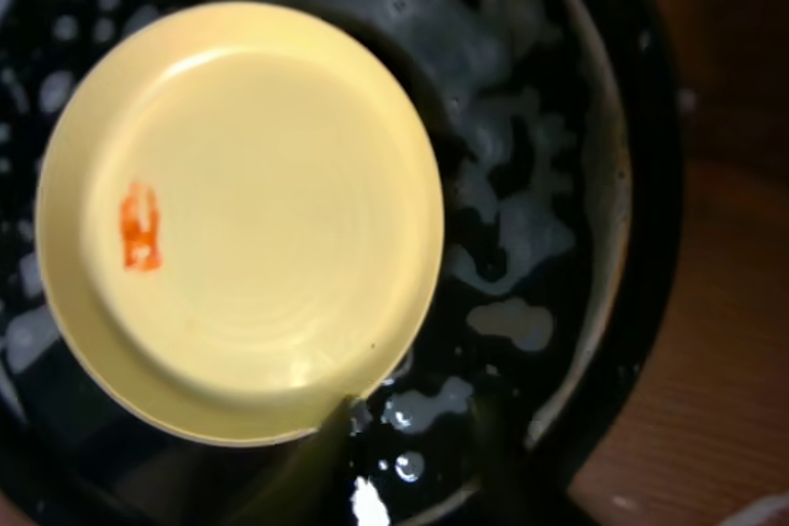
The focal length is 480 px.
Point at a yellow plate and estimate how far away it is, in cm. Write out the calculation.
Position in the image: (240, 219)
Edge pixels: (35, 225), (443, 225)
Size in the image = 443 - 35 = 408 px
True size: about 18.6 cm
Distance = focal length * true size / size in the image = 480 * 18.6 / 408 = 21.9 cm
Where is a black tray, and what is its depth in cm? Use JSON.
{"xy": [640, 219], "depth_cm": 19.1}
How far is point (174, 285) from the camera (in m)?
0.228
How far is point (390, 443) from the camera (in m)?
0.212
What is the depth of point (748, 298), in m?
0.189
